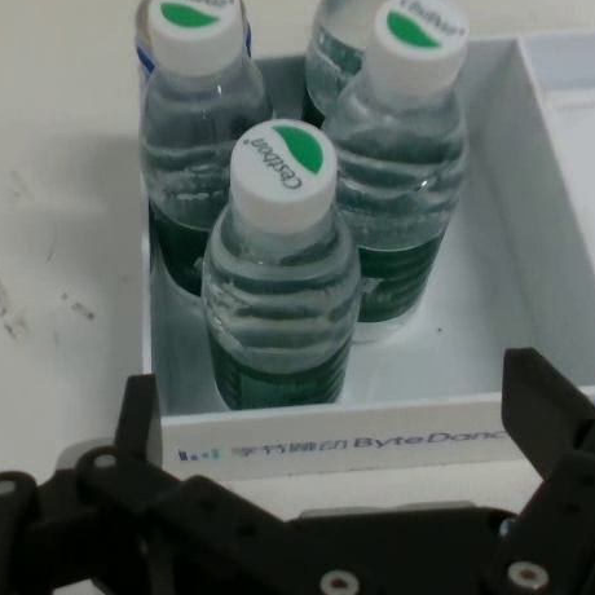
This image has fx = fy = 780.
i wonder if the bottle at x=282, y=256 is wider than 20 millimetres
Return a boolean.
Answer: True
